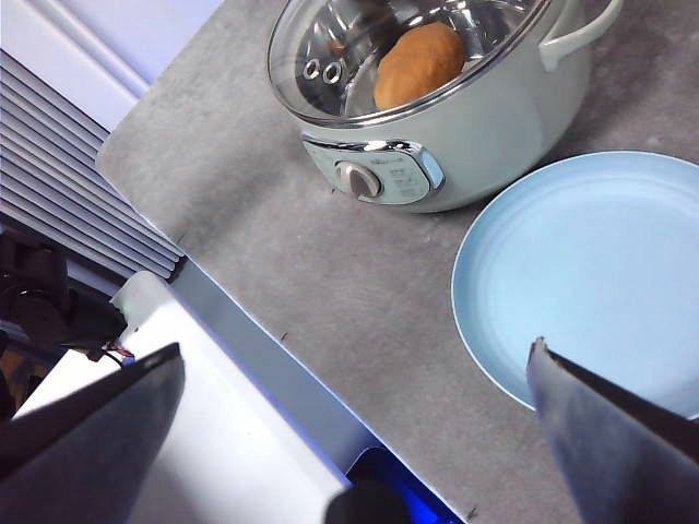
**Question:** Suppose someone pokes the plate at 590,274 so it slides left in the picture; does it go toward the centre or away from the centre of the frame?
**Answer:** toward the centre

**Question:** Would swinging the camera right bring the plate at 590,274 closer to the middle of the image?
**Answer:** yes

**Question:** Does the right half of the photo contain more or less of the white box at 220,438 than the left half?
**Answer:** less

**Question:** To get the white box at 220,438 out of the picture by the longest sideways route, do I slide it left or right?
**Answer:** right

